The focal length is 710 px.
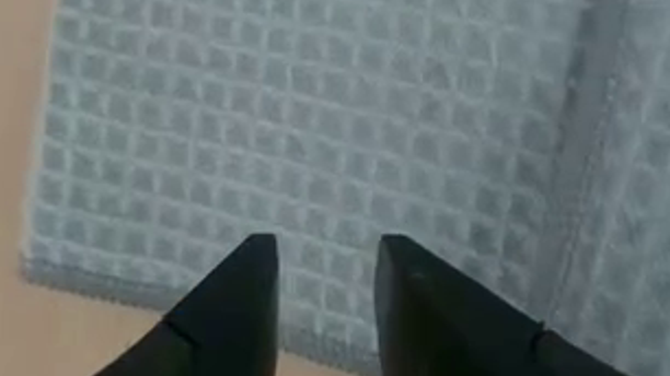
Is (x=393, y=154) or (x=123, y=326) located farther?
(x=123, y=326)

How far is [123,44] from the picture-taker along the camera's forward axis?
0.160 m

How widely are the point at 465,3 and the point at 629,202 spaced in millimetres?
48

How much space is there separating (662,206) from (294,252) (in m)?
0.072

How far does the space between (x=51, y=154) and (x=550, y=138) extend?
114mm

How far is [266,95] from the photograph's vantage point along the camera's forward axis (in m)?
0.152

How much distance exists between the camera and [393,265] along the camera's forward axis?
0.094 metres

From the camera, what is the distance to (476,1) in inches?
5.47

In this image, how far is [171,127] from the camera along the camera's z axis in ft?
0.522

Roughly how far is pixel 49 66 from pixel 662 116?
0.133 m

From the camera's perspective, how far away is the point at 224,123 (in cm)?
15.5

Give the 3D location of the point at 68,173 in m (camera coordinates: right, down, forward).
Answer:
(-0.065, -0.003, 0.168)

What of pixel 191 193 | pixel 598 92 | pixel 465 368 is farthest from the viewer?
pixel 191 193

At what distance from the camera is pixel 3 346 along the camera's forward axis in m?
0.179

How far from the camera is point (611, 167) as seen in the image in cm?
13.7

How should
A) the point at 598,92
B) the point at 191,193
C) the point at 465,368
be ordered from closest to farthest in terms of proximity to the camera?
1. the point at 465,368
2. the point at 598,92
3. the point at 191,193

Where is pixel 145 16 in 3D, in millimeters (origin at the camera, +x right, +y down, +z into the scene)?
(-44, -39, 157)

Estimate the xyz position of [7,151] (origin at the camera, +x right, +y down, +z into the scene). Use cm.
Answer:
(-8.3, -0.9, 17.2)

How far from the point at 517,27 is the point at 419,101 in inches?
0.92

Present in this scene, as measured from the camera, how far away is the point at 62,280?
6.76 inches

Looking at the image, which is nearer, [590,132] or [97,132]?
[590,132]

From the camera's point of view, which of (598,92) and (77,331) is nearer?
(598,92)

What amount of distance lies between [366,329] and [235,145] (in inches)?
1.91
